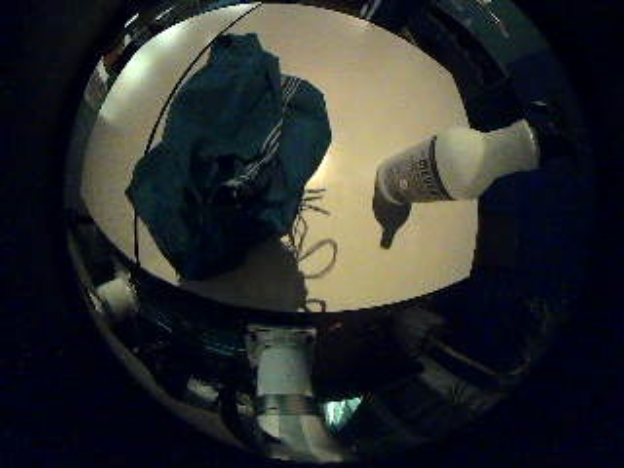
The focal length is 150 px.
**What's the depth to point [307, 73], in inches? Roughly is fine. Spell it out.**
nine inches

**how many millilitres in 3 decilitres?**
300 ml

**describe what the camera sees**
A fisheye view of a pale tabletop with a crumpled dark teal cloth item with drawstrings and a white bottle with a dark top, surrounded by a dark, cluttered background.

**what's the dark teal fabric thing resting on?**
a light-coloured tabletop

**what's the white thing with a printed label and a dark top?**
a bottle, likely a spray bottle

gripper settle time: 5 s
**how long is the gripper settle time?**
5 s

